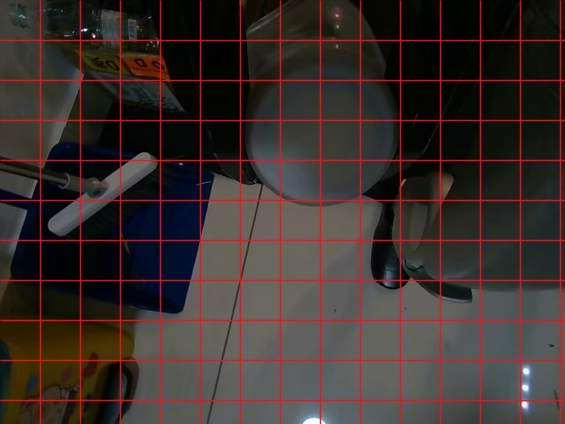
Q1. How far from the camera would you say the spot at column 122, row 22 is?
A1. 43.6cm

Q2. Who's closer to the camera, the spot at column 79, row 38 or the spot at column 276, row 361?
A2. The spot at column 79, row 38

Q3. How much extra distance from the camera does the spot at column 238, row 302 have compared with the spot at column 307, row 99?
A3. 49.7cm

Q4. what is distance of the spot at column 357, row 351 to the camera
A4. 53.6cm

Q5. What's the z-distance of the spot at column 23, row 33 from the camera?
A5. 45.9cm

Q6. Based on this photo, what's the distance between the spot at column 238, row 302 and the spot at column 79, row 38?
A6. 43.3cm

